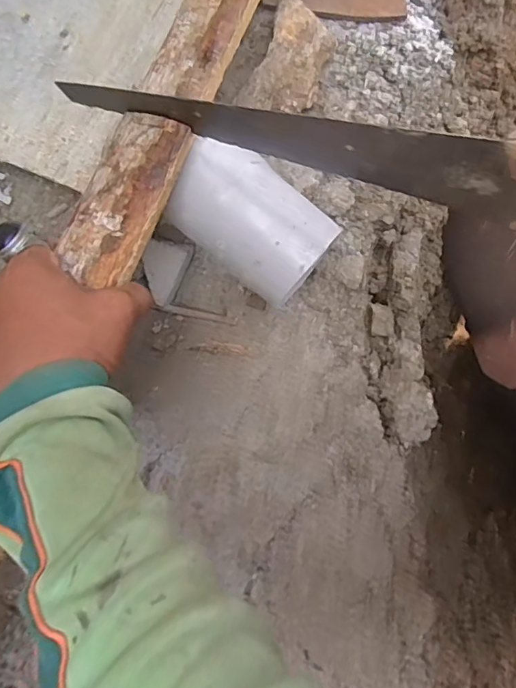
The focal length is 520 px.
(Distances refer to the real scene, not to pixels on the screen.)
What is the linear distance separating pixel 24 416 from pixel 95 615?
9.2cm

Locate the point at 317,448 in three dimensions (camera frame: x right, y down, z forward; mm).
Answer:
(56, 87, 499)

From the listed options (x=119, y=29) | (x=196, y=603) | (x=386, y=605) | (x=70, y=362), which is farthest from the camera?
(x=386, y=605)

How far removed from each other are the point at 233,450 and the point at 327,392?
0.318 feet

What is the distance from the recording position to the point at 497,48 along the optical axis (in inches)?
21.32

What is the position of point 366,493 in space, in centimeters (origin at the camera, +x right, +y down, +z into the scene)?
(10.0, 12.8, 50.4)

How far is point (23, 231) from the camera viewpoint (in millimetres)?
351

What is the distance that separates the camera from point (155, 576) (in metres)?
0.261

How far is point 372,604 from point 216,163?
1.284ft

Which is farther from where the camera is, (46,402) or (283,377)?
(283,377)

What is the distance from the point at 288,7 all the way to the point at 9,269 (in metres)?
0.337

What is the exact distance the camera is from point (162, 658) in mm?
241

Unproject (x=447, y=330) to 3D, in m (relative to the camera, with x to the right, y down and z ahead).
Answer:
(0.220, -0.018, 0.594)

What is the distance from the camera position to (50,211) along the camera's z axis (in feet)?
1.598

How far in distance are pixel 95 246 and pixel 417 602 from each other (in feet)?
1.351

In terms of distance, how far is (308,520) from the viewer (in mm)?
491

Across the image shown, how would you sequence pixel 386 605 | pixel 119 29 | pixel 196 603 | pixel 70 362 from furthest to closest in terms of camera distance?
pixel 386 605, pixel 119 29, pixel 70 362, pixel 196 603

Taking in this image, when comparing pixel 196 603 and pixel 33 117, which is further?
pixel 33 117

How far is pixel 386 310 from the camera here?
0.483 meters

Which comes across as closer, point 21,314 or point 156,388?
point 21,314

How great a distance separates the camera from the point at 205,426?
492 millimetres

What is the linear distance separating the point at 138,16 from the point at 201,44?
0.440 ft

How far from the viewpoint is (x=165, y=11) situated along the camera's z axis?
0.445 metres
